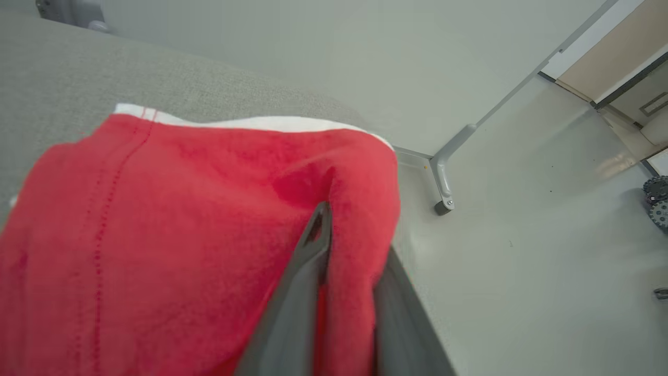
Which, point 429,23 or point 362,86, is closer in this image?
point 429,23

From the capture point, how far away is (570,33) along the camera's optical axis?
0.609m

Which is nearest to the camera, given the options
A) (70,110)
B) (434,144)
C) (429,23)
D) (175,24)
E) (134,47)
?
(70,110)

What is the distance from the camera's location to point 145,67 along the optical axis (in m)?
0.249

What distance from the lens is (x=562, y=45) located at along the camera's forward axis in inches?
24.39

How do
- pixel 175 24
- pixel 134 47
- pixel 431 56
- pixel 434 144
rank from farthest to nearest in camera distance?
1. pixel 434 144
2. pixel 431 56
3. pixel 175 24
4. pixel 134 47

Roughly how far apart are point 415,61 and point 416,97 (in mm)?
116

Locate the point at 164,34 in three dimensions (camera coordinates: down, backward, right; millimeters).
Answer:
(-311, -510, -346)

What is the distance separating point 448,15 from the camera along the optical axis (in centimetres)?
54.9

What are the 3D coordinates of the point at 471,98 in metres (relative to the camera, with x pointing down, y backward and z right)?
(-0.259, -0.753, 0.406)

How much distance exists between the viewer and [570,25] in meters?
0.582

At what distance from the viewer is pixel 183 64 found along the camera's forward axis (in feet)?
0.908

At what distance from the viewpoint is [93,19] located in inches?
18.68

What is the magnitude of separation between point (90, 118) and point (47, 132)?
0.028 metres

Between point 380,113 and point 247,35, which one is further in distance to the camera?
point 380,113

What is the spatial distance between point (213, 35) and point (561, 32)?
0.801 meters

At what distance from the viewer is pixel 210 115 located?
24.6 cm

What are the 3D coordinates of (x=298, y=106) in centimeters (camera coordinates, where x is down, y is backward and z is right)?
(-10.2, -32.5, -4.5)

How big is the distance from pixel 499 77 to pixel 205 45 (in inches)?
29.43

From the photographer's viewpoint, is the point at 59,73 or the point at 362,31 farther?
the point at 362,31

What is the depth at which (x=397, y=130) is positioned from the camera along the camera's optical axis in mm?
833

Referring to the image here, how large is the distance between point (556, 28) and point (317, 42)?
1.840 feet

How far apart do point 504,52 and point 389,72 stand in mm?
297
